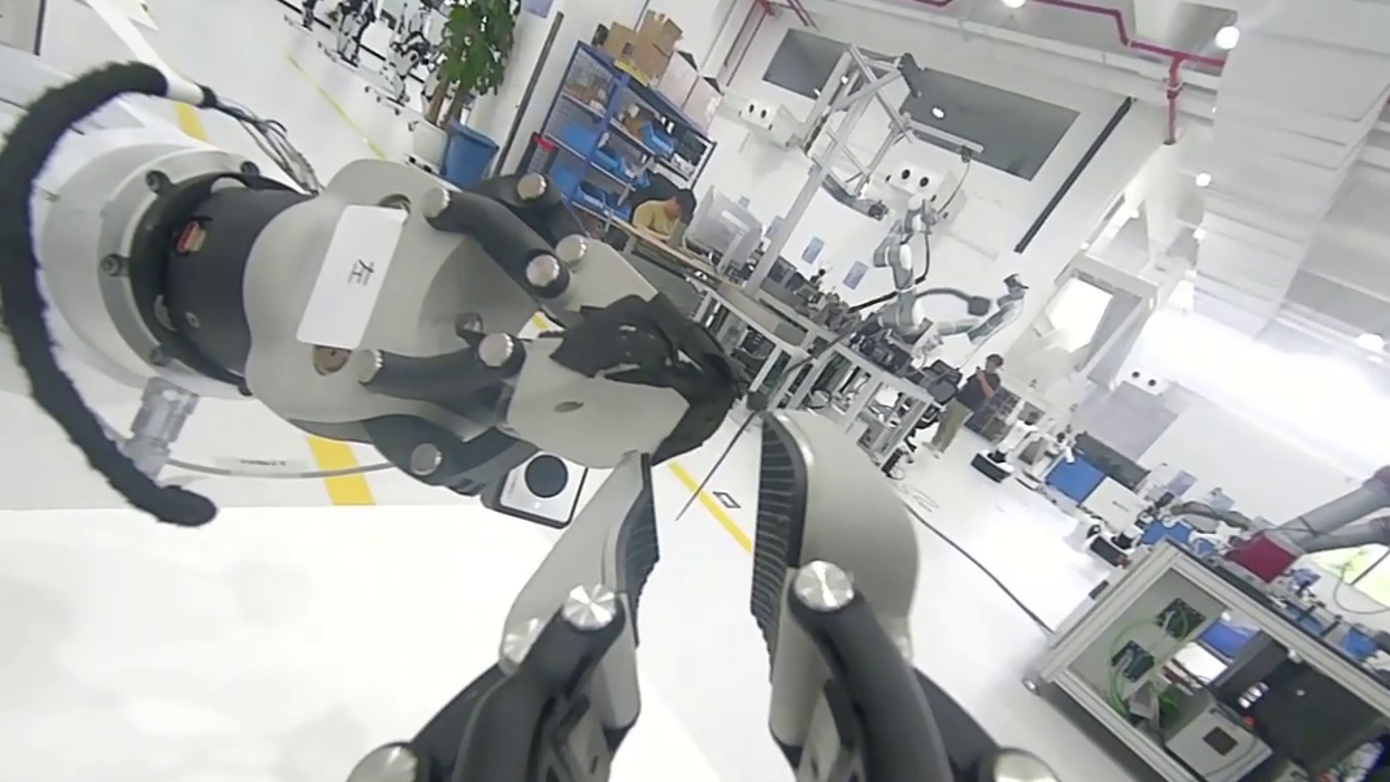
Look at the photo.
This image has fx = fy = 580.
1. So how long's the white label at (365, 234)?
It measures roughly 0.038 metres.
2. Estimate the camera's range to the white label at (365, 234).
It's 0.144 metres away.
